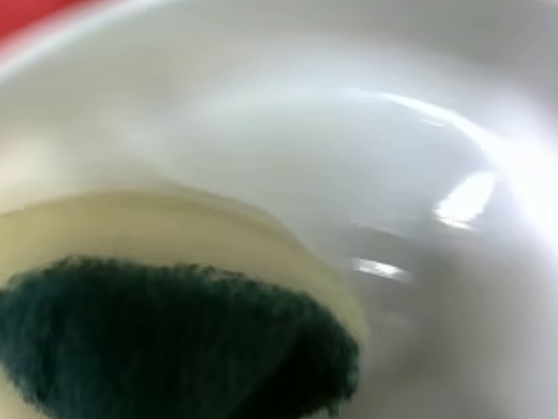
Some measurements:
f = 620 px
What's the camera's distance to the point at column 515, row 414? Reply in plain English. The point at column 515, row 414 lies at roughly 15 cm from the camera.
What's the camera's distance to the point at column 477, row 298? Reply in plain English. The point at column 477, row 298 lies at roughly 14 cm from the camera.
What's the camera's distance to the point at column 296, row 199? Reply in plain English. The point at column 296, row 199 lies at roughly 12 cm from the camera.
